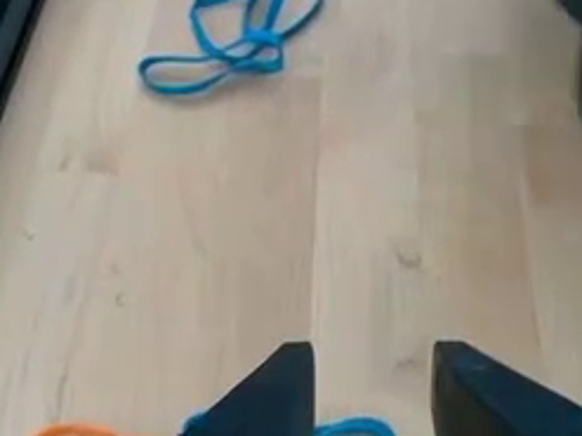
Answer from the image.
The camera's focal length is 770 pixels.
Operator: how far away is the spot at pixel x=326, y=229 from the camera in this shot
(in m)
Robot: roughly 0.340 meters
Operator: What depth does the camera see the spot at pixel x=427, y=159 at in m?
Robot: roughly 0.363 meters
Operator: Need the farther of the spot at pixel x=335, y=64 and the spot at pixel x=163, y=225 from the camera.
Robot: the spot at pixel x=335, y=64
